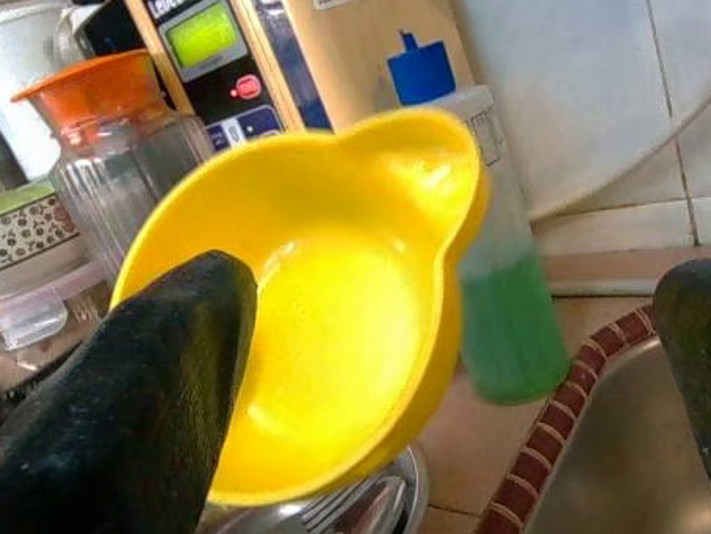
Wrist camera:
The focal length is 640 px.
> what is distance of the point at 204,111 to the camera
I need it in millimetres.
About 398 mm
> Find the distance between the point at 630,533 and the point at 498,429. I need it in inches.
About 4.4 in
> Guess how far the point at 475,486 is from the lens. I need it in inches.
About 12.2 in
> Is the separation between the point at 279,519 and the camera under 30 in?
Yes
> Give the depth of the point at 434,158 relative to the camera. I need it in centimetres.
About 18.7 cm
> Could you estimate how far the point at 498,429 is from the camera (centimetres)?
About 34.3 cm
